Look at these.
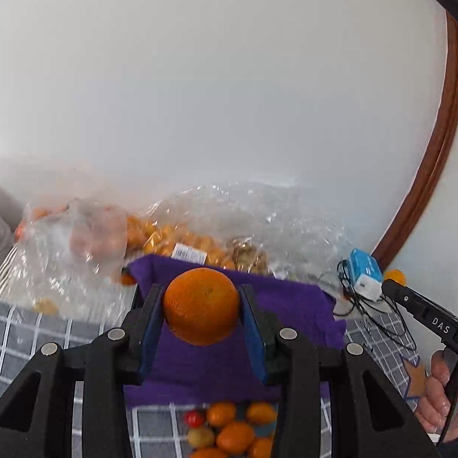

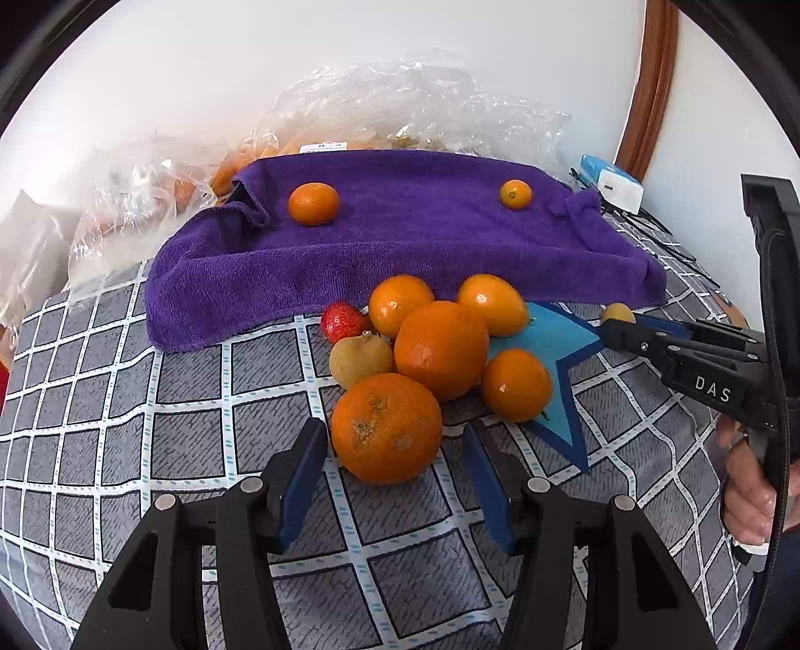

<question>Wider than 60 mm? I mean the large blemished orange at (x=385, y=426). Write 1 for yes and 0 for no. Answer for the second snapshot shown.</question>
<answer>0</answer>
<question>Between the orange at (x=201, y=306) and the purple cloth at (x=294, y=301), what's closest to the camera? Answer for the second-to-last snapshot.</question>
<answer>The orange, it seems.</answer>
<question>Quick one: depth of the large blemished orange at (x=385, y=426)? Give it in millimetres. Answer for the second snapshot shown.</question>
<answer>Roughly 96 mm from the viewpoint.</answer>
